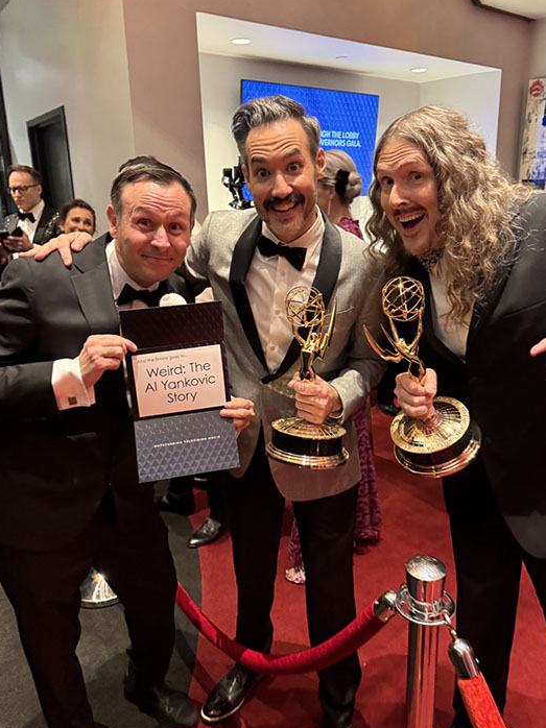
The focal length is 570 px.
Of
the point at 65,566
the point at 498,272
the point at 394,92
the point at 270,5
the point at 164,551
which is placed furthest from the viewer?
the point at 394,92

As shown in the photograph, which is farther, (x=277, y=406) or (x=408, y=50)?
(x=408, y=50)

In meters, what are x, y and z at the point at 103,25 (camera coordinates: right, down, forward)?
(-1.21, -2.43, 4.04)

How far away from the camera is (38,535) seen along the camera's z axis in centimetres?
164

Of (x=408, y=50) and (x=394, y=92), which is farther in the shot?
(x=394, y=92)

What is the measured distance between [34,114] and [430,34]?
4.17 metres

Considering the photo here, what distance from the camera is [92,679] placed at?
8.00 ft

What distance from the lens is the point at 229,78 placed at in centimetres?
618

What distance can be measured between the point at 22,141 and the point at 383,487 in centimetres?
562

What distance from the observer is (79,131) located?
4.81 m

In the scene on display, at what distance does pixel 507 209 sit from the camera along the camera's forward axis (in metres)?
1.49

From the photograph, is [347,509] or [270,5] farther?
[270,5]

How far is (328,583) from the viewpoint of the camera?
194 cm

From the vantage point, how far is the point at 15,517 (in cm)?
162

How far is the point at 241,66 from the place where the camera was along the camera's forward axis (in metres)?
6.19

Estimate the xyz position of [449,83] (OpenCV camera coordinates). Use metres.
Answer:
(2.39, -3.79, 7.55)

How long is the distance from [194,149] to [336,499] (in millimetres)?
3241

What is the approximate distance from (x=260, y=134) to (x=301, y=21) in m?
3.79

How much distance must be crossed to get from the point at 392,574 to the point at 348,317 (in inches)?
71.5

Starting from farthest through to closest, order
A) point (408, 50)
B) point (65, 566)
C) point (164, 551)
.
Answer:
1. point (408, 50)
2. point (164, 551)
3. point (65, 566)

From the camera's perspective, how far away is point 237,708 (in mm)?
2236

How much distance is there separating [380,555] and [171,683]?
132 cm

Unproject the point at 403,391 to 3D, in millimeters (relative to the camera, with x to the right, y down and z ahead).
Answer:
(328, 69, 1424)
